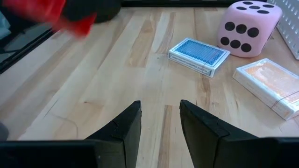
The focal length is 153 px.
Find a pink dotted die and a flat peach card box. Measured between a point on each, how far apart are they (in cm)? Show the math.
Pink dotted die: at (249, 28), depth ~ 24.7 cm
Flat peach card box: at (271, 85), depth ~ 20.7 cm
Difference in the image plane ~ 9.4 cm
Depth difference = 24.7 - 20.7 = 4.0 cm
Straight-line distance = sqrt(difference in the image plane**2 + depth difference**2) = sqrt(9.4**2 + 4.0**2) = 10.2 cm
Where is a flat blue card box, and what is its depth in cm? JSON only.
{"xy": [199, 55], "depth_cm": 26.7}
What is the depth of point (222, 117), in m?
0.198
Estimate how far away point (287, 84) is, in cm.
20.7
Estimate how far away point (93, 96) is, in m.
0.236
